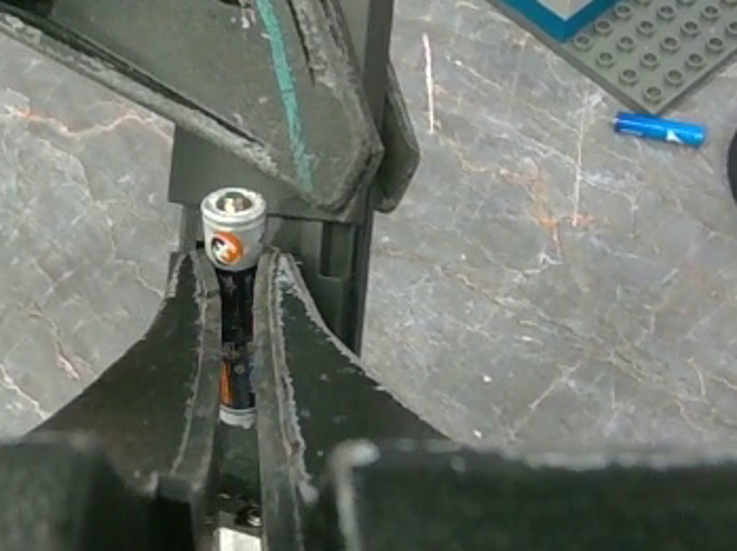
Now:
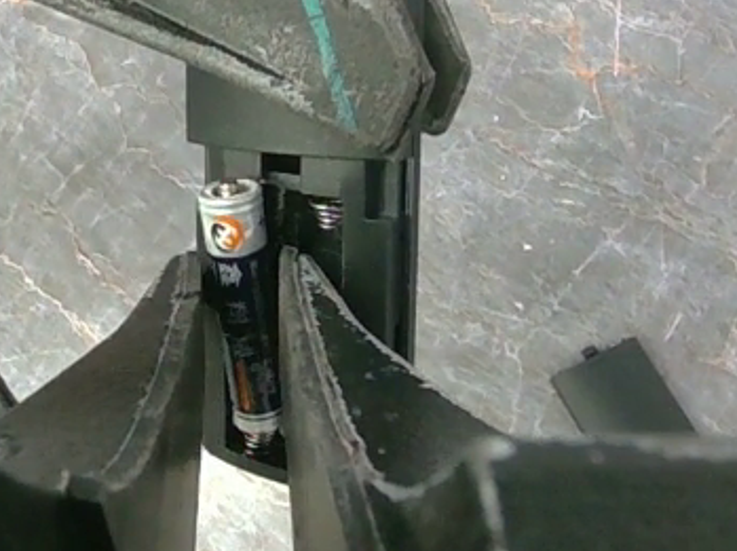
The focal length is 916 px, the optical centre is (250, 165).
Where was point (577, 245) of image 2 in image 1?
[534, 380]
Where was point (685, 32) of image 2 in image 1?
[638, 191]
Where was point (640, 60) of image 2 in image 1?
[597, 213]
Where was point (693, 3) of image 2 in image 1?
[646, 165]
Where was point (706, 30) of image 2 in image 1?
[657, 191]
